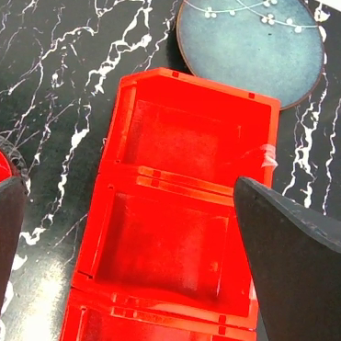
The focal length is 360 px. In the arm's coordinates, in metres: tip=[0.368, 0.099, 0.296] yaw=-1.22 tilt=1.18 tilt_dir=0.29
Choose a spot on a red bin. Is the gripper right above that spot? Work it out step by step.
Red bin: pixel (172, 233)
Where the gripper would land: (98, 228)
Gap right in the picture ≈ 0.090 m
Gap up in the picture ≈ -0.002 m
Picture right, in the arm's axes = (cos(yaw), sin(yaw)) = (cos(-1.22), sin(-1.22)) = (0.344, -0.939)
Picture up, in the arm's axes = (-sin(yaw), cos(yaw)) = (0.939, 0.344)
Move = gap right × picture right + gap up × picture up = 0.090 × (0.344, -0.939) + (-0.002) × (0.939, 0.344) = (0.029, -0.085) m
Goal = tip + move = (0.368, 0.099) + (0.029, -0.085) = (0.397, 0.014) m
Length of the move = √(0.029² + (-0.085)²) = 0.090 m
Lined up (within 0.02 m)? 0.090 ≥ 0.02, so no
